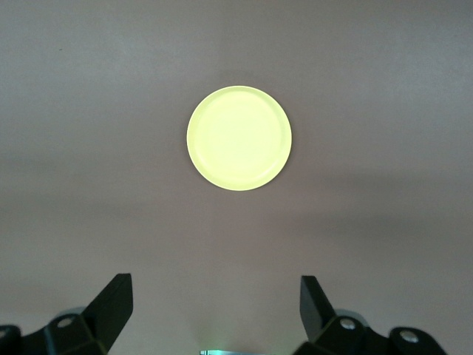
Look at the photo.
end effector to the yellow plate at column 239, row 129 axial:
37 cm
